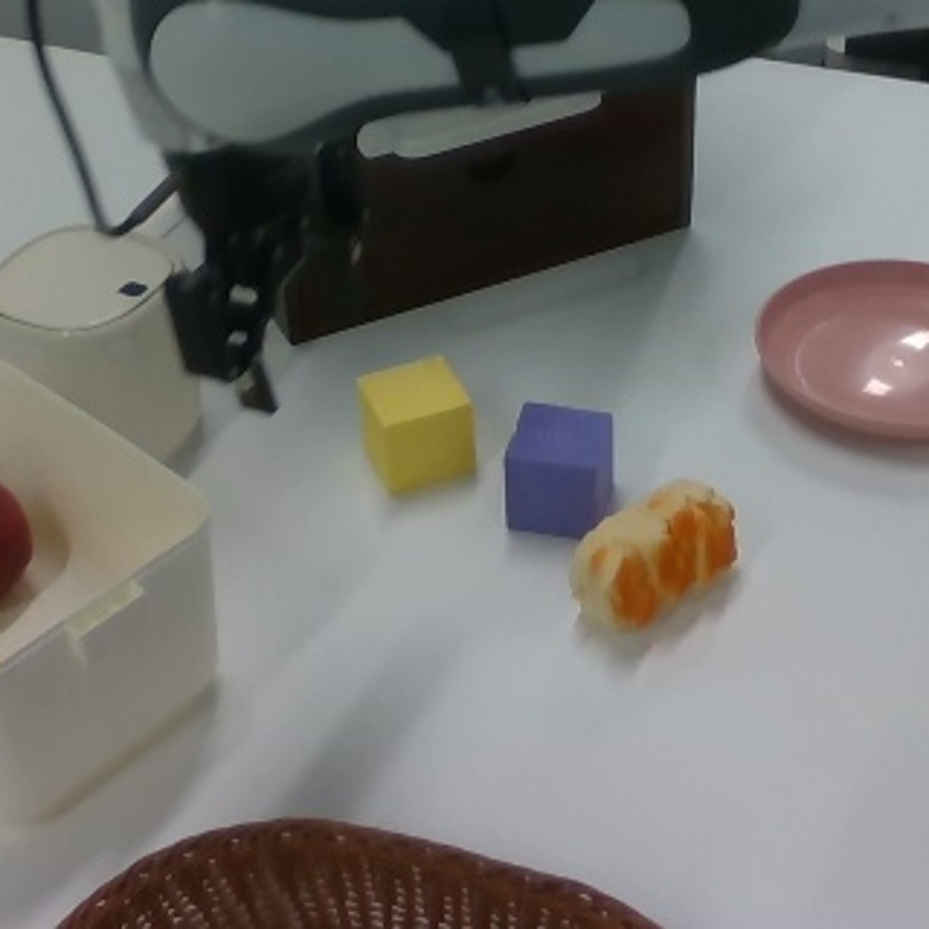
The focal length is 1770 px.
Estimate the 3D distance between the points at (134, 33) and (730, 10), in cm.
23.0
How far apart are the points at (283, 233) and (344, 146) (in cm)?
6.2
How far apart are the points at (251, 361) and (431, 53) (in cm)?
29.3
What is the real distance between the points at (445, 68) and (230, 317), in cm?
28.7
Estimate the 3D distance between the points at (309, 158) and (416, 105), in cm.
20.4
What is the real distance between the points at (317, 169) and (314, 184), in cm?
0.8
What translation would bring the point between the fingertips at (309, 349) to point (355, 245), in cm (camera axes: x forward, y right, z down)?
-0.2, 2.5, -5.7
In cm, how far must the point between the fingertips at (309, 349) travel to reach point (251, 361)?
7.0
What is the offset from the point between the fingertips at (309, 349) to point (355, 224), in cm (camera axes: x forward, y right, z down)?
-0.5, 2.5, -6.8
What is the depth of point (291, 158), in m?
0.860
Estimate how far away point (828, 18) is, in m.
0.637
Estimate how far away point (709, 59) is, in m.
0.635
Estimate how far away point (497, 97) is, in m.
0.664
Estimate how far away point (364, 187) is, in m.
0.963
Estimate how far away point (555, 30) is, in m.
0.637
